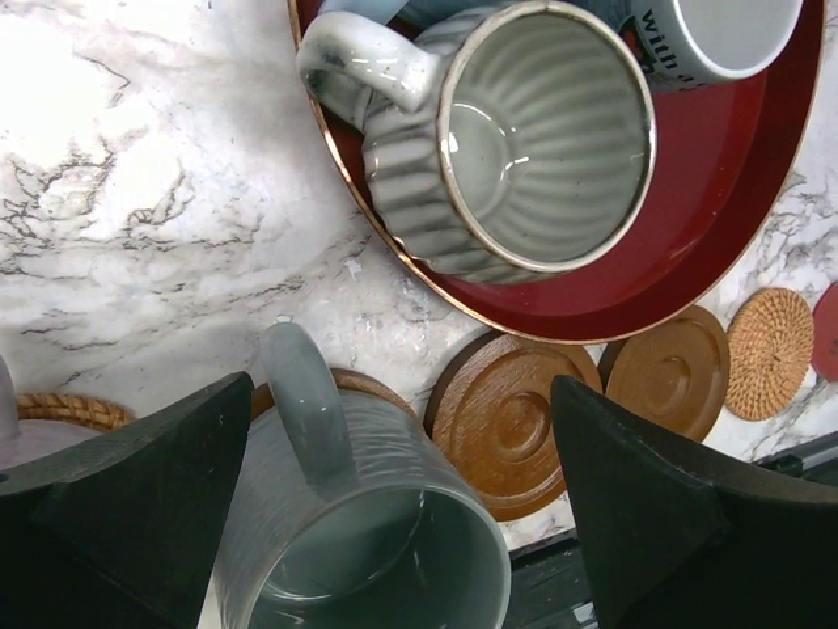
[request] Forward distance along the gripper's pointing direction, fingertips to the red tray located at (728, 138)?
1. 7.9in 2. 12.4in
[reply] 1
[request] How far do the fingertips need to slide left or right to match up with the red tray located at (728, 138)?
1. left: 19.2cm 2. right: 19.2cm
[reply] 2
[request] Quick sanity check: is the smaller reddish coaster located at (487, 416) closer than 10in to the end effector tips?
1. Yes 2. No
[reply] 1
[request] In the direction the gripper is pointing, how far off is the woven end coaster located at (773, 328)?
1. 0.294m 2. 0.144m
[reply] 2
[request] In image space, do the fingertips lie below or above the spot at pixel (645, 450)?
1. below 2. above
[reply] 2
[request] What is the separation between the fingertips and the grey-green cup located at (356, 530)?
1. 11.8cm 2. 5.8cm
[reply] 1
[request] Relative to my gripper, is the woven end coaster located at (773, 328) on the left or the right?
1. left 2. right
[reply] 2
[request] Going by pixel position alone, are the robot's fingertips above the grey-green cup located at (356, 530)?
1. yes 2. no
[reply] 1
